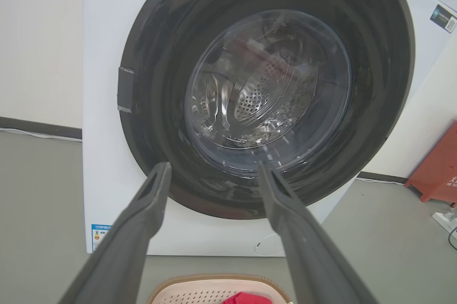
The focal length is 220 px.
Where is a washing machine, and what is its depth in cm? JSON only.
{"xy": [245, 72], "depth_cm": 38.4}
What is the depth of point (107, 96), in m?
0.332
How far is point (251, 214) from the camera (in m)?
0.465
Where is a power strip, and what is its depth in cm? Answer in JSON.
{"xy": [448, 224], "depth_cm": 93.9}
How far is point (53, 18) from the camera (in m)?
0.683
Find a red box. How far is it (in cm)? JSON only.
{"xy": [456, 168], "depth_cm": 102.2}
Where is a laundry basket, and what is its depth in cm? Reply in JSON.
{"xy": [193, 288], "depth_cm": 44.9}
